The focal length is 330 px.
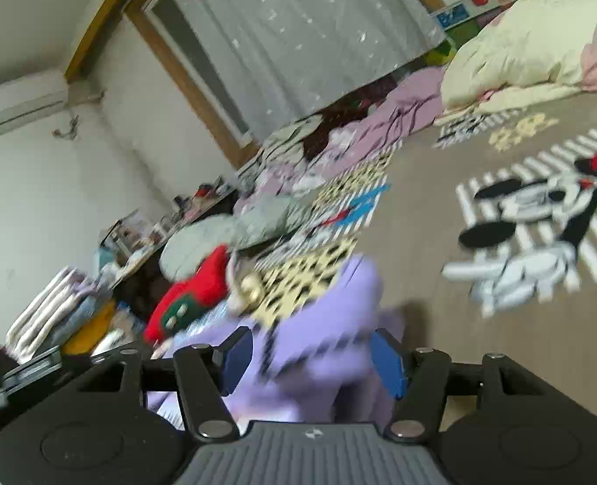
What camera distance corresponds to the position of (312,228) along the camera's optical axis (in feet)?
2.534

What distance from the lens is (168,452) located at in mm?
45

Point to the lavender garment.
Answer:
(315, 355)

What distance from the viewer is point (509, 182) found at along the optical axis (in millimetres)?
350

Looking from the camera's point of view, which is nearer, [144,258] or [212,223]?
[212,223]

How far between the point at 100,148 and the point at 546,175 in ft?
8.591

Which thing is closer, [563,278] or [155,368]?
[155,368]

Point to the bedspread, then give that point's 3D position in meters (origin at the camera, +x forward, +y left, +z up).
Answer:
[425,267], at (0.328, -0.134, -0.026)

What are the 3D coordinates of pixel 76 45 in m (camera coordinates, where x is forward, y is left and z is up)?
(1.744, 1.725, 1.542)

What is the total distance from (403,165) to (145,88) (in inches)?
80.18

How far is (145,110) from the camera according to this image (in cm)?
206.9

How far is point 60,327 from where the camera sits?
1.645 feet

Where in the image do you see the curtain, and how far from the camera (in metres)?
[298, 34], 1.416 metres

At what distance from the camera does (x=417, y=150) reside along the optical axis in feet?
2.719

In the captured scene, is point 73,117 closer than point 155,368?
No

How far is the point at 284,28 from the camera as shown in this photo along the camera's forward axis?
1.423m

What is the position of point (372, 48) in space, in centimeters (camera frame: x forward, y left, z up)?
(132.7, -34.0, 92.4)

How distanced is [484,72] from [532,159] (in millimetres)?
504

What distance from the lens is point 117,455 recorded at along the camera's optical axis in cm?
4.2

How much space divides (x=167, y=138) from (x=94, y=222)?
2.541ft
